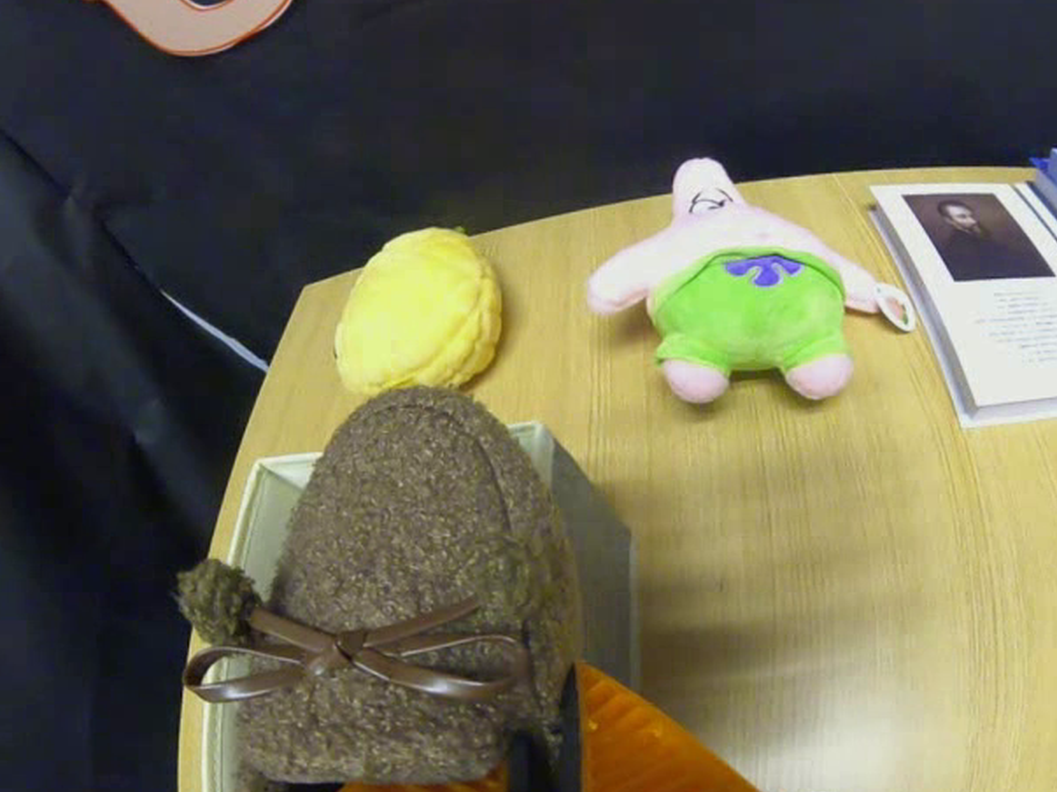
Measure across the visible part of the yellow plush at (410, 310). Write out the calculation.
Actual size ≈ 13.1 cm
Opposite edges: (342, 317), (501, 301)
Size in the image = √((501 - 342)² + (317 - 301)²) = 160 px
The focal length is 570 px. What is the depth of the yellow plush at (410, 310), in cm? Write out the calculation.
Depth = focal length · actual size / size in the image = 570 · 13.1 / 160 = 46.7 cm
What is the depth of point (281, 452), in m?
0.538
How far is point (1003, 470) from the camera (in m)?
0.307
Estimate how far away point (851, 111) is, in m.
0.463
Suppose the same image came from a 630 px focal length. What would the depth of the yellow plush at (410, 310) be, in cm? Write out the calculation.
Depth = focal length · actual size / size in the image = 630 · 13.1 / 160 = 51.6 cm
